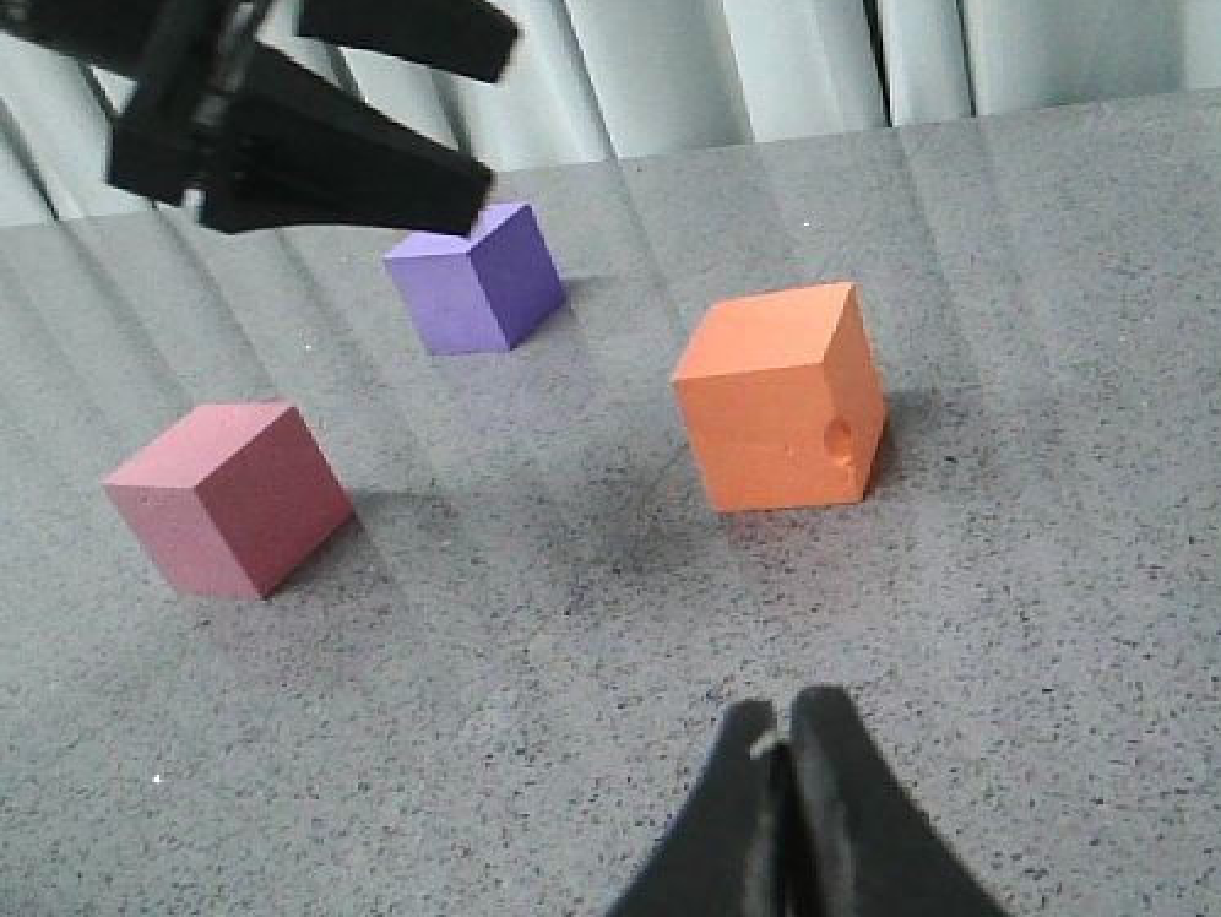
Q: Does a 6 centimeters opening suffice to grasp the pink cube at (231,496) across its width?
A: No
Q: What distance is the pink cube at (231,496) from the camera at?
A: Around 47.9 centimeters
